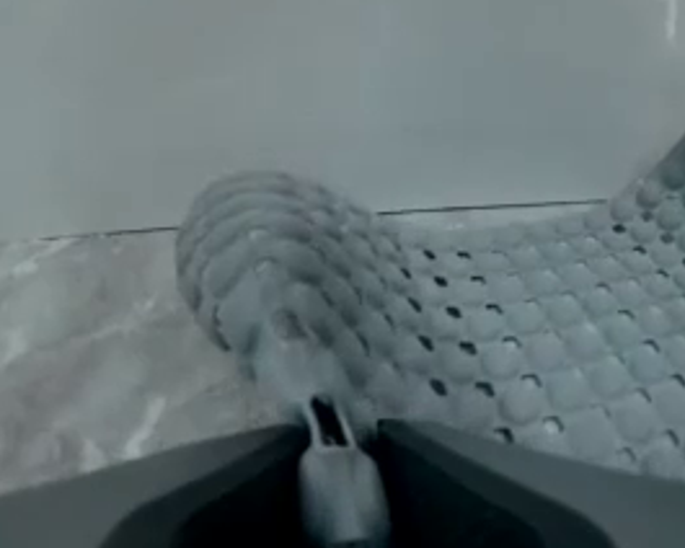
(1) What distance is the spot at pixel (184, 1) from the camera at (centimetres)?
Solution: 27.0 centimetres.
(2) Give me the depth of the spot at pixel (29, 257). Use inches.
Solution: 14.4 inches.
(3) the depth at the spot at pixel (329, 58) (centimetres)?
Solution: 28.8 centimetres.
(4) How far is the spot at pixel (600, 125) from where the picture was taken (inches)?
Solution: 11.9 inches.
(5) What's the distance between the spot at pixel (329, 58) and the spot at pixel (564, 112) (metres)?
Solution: 0.213 metres.
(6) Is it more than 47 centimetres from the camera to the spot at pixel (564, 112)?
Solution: Nope.
